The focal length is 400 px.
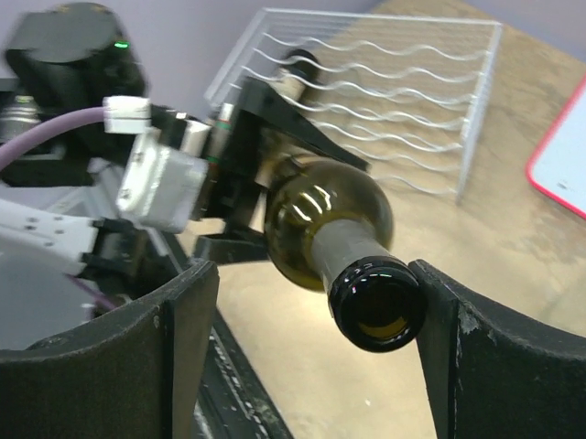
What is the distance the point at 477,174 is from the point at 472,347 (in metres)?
0.55

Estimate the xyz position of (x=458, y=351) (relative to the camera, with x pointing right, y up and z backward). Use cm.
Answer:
(4.0, -3.2, -9.4)

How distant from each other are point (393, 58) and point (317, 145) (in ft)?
1.69

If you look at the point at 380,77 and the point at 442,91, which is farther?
the point at 380,77

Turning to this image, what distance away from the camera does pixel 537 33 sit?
2.188ft

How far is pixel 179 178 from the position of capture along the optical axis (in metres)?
0.21

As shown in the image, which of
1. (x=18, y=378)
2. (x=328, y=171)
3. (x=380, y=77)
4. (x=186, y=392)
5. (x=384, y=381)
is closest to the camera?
(x=18, y=378)

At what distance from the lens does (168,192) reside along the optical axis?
0.21m

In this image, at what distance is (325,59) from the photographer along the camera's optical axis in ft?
2.46

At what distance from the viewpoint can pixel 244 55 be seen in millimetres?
648

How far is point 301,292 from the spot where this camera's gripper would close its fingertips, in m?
0.43

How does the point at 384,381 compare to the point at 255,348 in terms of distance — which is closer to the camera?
the point at 384,381

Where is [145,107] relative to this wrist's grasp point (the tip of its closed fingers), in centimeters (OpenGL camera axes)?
(-8.1, 7.4, -5.5)

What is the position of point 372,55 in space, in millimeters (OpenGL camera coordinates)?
(148, 306, -735)

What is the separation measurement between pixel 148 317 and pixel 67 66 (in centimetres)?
20.1

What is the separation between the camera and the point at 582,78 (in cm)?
60.7

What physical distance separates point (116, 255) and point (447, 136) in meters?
0.51

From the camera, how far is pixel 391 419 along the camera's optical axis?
0.46 metres

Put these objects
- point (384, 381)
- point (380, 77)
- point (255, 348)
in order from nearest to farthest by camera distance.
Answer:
point (384, 381)
point (255, 348)
point (380, 77)

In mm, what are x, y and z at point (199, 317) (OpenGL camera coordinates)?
(-30, -31, -127)

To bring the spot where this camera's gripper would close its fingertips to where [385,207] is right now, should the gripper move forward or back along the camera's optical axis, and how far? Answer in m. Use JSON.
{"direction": "forward", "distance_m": 0.069}

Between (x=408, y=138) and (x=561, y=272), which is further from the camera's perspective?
(x=408, y=138)

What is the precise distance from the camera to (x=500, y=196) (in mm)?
551

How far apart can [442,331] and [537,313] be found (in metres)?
0.45

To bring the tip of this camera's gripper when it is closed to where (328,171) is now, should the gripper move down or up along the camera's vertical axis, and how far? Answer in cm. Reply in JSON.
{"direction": "up", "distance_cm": 4.3}

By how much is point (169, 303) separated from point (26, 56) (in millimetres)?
214

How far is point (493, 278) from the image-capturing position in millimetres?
500
